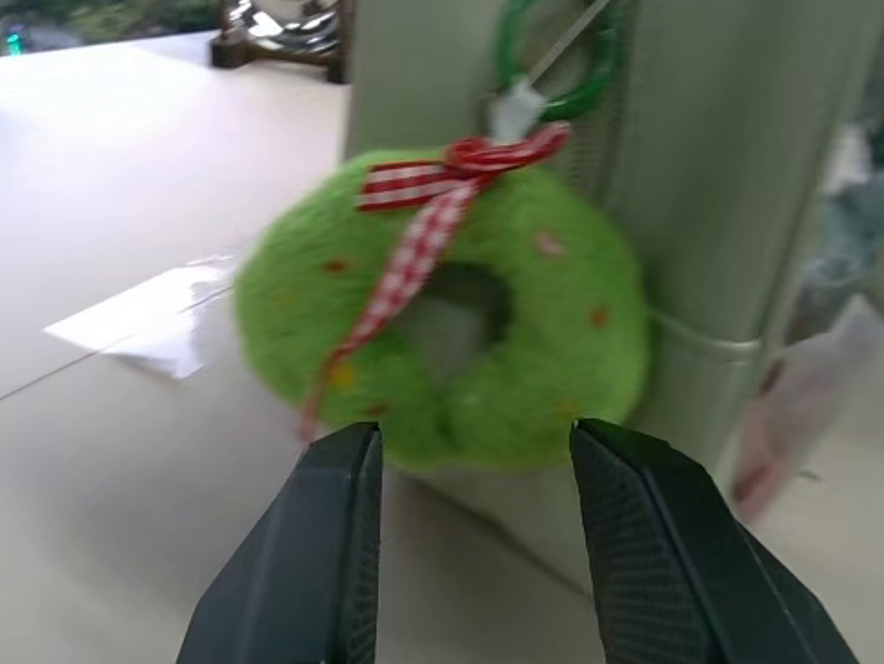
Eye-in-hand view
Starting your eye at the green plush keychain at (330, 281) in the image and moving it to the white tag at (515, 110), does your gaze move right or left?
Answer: right
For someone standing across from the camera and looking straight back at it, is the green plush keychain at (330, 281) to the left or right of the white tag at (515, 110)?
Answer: right
